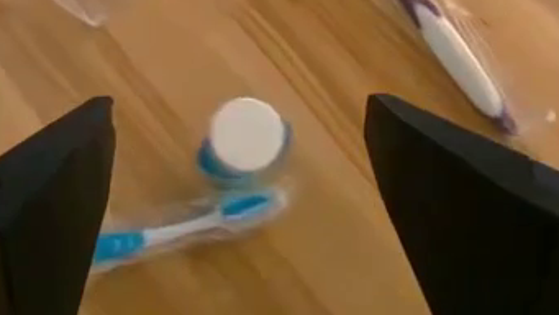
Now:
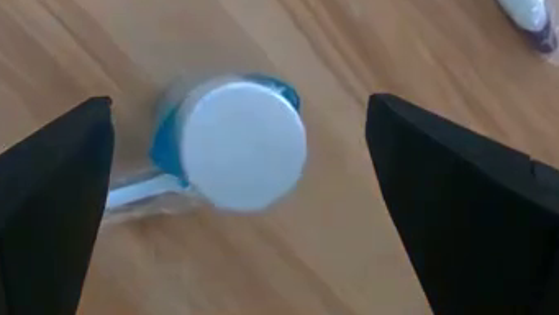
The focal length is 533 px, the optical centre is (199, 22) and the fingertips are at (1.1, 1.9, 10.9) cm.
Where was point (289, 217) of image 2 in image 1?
[304, 256]
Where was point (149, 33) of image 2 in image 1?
[206, 114]
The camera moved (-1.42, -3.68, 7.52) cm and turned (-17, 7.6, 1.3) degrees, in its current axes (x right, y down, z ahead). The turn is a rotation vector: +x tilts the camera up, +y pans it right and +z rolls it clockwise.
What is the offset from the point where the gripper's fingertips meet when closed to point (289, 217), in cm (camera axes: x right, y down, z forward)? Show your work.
Match in image 1: (304, 256)
Lens distortion: small
With the camera's turn undone = (304, 256) rotated by (17, -7.6, -1.3) degrees = (229, 81)
Disparity in y = 81 − 217 = -136 px
Pixels from centre = 81 − 22 = 59 px
Depth = (focal length × move down − pixels from centre × move ahead) ÷ disparity = (533 × (-3.68) − 59 × 7.52) ÷ (-136) = (-1961.44 − 443.68) ÷ (-136) = -2405.12 ÷ (-136) = 17.7 cm
Right of the camera = (x − centre x) × depth ÷ focal length = (289 − 199) × 17.7 ÷ 533 = 3.0 cm
Down from the camera = (y − centre y) × depth ÷ focal length = (217 − 22) × 17.7 ÷ 533 = 6.5 cm
Offset = (right, down, depth) − fingertips = (3.0, 6.5, 17.7) − (1.1, 1.9, 10.9) = (1.9, 4.6, 6.8) cm
Between the fingers? no
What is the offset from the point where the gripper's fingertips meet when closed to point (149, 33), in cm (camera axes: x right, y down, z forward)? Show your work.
Match in image 1: (206, 114)
Lens distortion: small
With the camera's turn undone = (206, 114) rotated by (17, -7.6, -1.3) degrees = (135, -45)
Disparity in y = -45 − 33 = -78 px
Pixels from centre = -45 − 22 = -67 px
Depth = (focal length × move down − pixels from centre × move ahead) ÷ disparity = (533 × (-3.68) − (-67) × 7.52) ÷ (-78) = (-1961.44 − (-503.84)) ÷ (-78) = -1457.6 ÷ (-78) = 18.7 cm
Right of the camera = (x − centre x) × depth ÷ focal length = (149 − 199) × 18.7 ÷ 533 = -1.8 cm
Down from the camera = (y − centre y) × depth ÷ focal length = (33 − 22) × 18.7 ÷ 533 = 0.4 cm
Offset = (right, down, depth) − fingertips = (-1.8, 0.4, 18.7) − (1.1, 1.9, 10.9) = (-2.9, -1.5, 7.8) cm
Between the fingers? no
